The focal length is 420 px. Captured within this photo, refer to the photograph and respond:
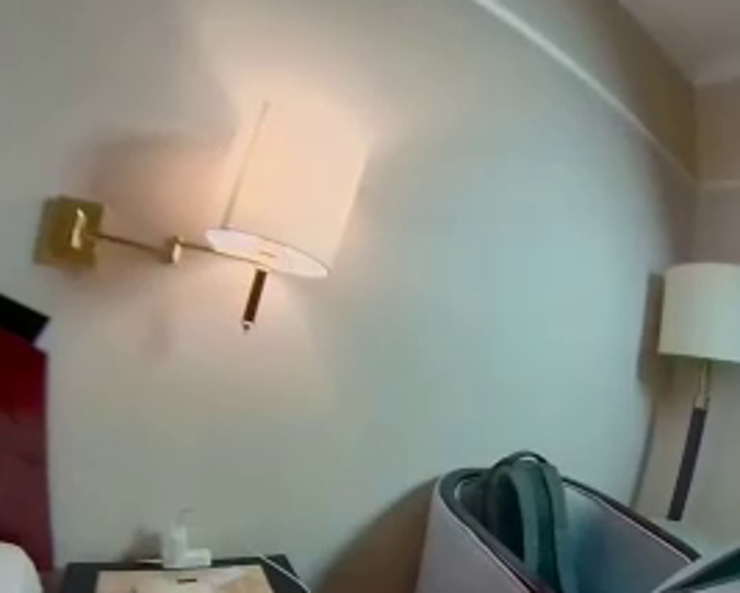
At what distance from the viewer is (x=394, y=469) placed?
41.61 inches

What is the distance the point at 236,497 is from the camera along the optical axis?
2.790 feet

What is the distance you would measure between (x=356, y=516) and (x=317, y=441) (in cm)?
25.1

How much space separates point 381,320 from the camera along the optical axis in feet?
3.449

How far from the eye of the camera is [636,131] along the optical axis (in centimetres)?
170.8

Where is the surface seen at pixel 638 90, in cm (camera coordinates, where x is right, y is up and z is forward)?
(119.8, 100.2, 174.5)

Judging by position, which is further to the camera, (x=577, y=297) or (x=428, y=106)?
(x=577, y=297)

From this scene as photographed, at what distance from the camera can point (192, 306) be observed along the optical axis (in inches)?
33.02

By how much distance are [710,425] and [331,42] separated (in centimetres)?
221.2

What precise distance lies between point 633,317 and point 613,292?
201 mm

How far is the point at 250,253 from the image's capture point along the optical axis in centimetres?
80.6

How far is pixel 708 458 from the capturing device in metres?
1.618

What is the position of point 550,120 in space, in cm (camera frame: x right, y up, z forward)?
(60.5, 62.4, 140.3)

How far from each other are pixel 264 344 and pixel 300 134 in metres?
0.438

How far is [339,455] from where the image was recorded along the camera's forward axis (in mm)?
981

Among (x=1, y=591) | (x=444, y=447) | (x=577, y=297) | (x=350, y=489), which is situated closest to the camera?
(x=1, y=591)

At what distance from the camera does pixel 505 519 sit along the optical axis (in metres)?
0.916

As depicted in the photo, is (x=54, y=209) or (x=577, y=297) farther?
(x=577, y=297)

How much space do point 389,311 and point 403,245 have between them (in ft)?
0.572

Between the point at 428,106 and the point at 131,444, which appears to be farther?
the point at 428,106

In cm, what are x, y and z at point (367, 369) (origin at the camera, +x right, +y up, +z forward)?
(-0.7, -17.9, 102.6)

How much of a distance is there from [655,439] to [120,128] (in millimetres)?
2435

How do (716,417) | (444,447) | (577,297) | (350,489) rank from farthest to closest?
(716,417) > (577,297) > (444,447) > (350,489)
